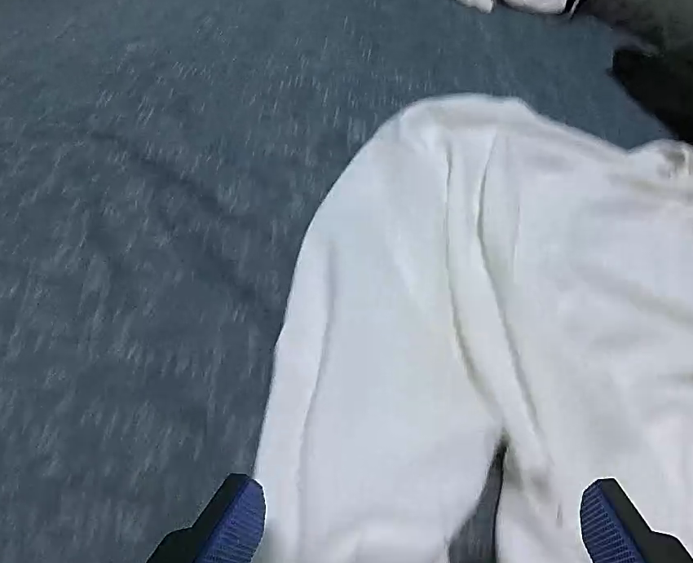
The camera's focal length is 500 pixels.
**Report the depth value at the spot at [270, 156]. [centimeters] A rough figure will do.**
About 27 centimeters

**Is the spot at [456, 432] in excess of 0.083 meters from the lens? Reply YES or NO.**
YES

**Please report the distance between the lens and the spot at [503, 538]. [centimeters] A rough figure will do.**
About 16 centimeters

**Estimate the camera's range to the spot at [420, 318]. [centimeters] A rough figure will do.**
About 21 centimeters

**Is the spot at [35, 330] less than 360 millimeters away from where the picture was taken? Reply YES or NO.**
YES

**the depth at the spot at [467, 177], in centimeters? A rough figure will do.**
About 28 centimeters

